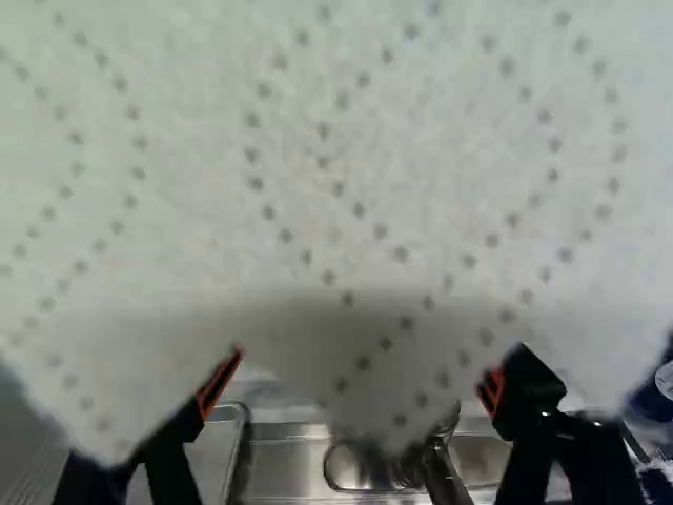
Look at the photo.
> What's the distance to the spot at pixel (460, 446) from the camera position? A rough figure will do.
350 mm
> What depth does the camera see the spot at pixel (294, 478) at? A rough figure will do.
341 mm
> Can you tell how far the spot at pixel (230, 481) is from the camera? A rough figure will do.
331 mm
